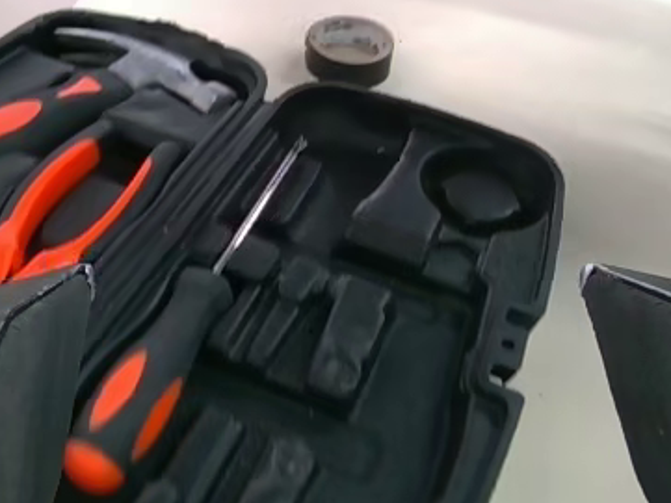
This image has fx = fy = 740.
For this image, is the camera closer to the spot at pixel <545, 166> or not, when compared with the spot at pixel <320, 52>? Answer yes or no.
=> yes
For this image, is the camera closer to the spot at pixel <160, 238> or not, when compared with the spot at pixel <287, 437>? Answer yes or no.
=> no
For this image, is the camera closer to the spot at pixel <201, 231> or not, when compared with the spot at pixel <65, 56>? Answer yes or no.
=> yes
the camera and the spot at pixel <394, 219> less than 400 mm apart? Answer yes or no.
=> yes
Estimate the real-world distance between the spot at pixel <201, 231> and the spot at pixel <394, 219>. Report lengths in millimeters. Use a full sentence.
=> A string stretched from the spot at pixel <201, 231> to the spot at pixel <394, 219> would measure 80 mm.
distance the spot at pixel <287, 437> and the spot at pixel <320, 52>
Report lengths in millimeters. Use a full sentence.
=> The direct distance between the spot at pixel <287, 437> and the spot at pixel <320, 52> works out to 240 mm.
